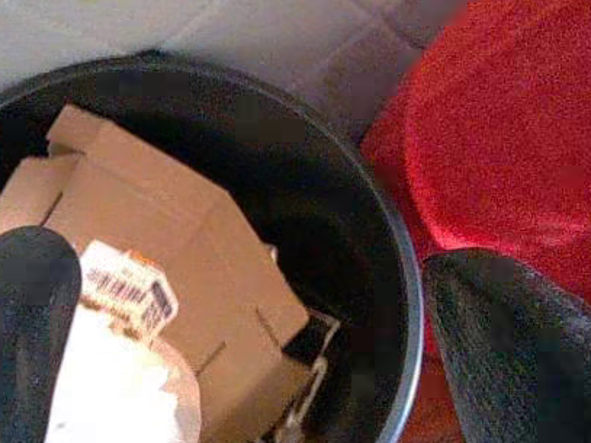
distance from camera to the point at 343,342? 0.39m, roughly.
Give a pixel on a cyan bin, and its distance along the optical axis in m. I can't find the cyan bin in this picture.
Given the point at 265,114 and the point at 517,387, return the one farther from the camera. the point at 265,114
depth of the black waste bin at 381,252 0.35m, roughly.
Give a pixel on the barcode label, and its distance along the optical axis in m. 135,295, 0.44m
